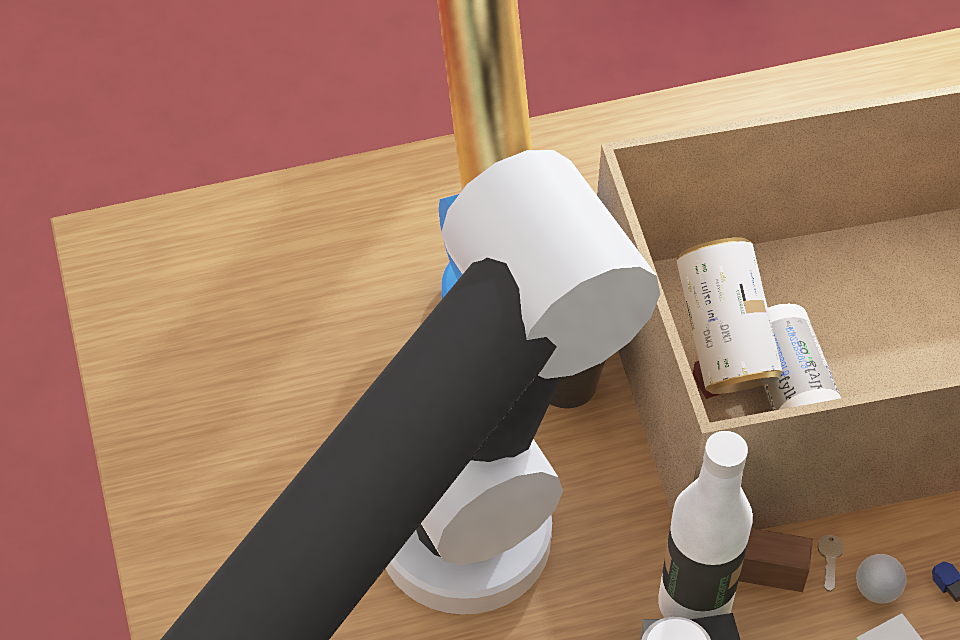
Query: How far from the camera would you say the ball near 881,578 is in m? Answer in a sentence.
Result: The camera is 1.48 m from the ball near 881,578.
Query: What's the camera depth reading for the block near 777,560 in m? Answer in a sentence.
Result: I'd estimate 1.49 m.
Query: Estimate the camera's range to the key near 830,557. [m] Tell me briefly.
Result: 1.53 m, roughly.
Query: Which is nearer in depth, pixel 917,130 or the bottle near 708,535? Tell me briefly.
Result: Closer: the bottle near 708,535
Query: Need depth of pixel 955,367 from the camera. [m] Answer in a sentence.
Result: Pixel 955,367 sits about 1.65 m away.
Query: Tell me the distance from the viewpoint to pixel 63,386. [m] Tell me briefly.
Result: Maybe 2.51 m.
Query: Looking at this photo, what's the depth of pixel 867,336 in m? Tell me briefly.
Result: 1.67 m from the camera.
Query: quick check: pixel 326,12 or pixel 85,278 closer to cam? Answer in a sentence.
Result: The closer one is pixel 85,278.
